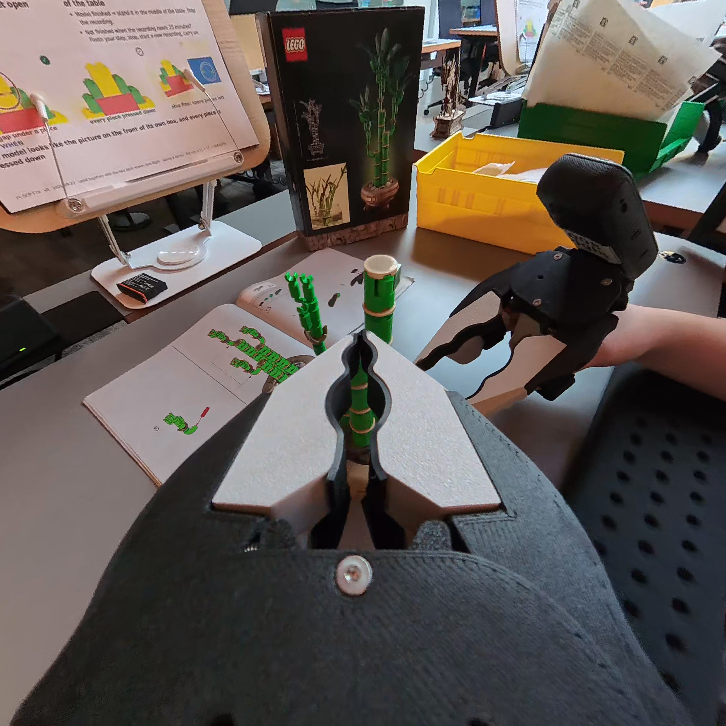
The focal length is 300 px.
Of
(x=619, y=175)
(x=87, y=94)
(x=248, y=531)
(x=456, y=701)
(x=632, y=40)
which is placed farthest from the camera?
(x=632, y=40)

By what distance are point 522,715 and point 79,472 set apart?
362 millimetres

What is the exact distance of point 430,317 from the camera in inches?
15.62

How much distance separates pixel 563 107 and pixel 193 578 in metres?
0.910

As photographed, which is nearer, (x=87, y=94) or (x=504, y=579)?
(x=504, y=579)

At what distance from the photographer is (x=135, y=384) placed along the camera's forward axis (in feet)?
1.089

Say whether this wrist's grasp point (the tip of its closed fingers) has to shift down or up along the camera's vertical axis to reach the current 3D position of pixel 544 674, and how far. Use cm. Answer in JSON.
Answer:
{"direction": "down", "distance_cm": 5.5}

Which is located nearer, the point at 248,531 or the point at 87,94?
the point at 248,531

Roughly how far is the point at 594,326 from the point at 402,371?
17.6cm

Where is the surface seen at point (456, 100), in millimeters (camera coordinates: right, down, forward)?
(256, -718, 833)

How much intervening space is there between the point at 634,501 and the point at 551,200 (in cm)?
22.6

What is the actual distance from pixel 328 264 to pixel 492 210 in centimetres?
26.6

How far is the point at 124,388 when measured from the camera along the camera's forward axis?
1.078 feet

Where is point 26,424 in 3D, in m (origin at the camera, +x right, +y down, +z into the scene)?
(-0.334, 0.061, 0.303)

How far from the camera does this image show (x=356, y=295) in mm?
429

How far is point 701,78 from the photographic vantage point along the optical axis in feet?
2.217

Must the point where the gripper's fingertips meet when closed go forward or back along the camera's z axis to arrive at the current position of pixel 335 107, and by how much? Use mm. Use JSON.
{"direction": "forward", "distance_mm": 234}

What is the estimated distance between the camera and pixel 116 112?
0.320 meters

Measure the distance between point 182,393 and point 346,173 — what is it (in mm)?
372

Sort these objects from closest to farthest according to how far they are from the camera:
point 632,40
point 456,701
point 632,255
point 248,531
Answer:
point 456,701, point 248,531, point 632,255, point 632,40

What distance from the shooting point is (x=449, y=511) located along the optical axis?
6.3cm

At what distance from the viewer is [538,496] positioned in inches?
2.59

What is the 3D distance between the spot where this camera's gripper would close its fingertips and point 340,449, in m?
0.084

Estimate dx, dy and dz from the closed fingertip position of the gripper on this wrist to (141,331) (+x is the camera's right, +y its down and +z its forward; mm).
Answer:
(-282, -25, 235)

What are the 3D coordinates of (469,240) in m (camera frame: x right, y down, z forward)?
(0.183, -0.211, 0.524)

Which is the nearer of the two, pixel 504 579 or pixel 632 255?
pixel 504 579

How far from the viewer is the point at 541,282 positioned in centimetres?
23.2
